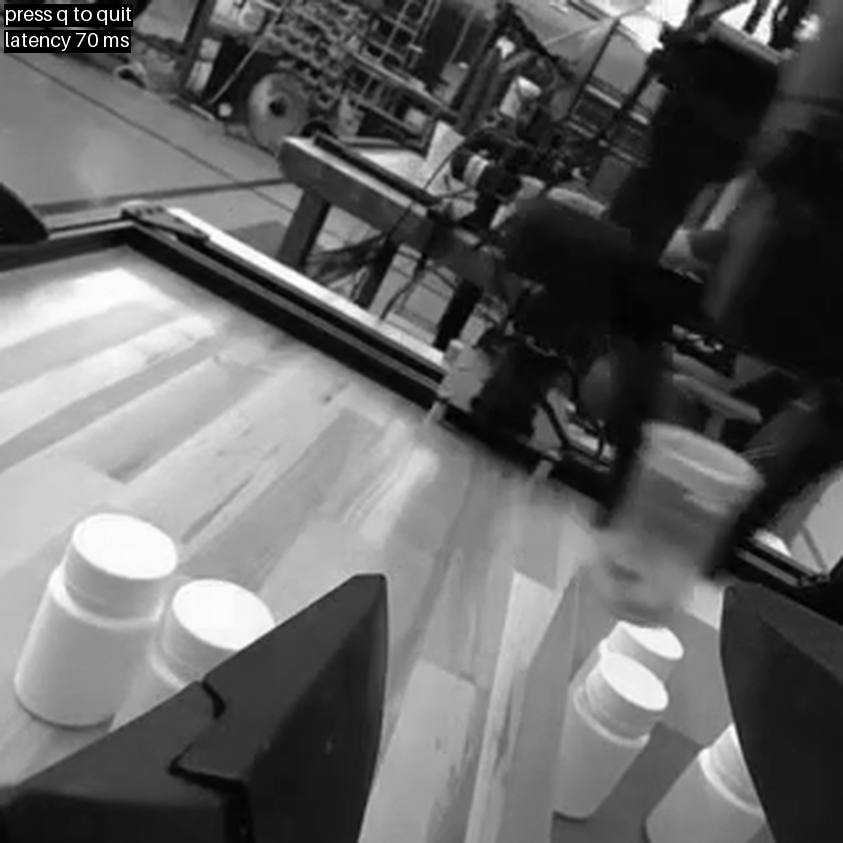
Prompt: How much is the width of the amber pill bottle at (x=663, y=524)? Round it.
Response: roughly 4 centimeters

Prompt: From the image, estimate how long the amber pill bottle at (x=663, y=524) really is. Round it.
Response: roughly 7 centimeters

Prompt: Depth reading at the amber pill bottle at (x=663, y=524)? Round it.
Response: roughly 30 centimeters

